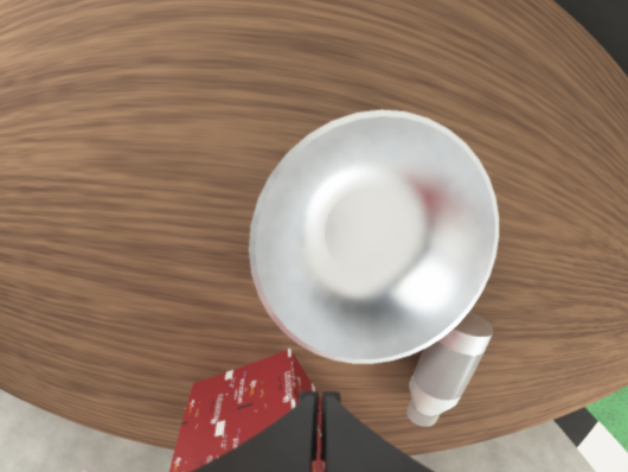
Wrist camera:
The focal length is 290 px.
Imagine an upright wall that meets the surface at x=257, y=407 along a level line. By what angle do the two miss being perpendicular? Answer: 90 deg
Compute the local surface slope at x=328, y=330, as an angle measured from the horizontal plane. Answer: 62 deg
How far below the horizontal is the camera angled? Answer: 74 deg
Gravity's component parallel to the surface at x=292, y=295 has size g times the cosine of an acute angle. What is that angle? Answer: 32 deg
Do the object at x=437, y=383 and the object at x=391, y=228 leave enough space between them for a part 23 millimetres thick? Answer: no
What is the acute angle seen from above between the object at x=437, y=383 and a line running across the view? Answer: 80 deg
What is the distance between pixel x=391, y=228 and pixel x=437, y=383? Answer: 119 millimetres
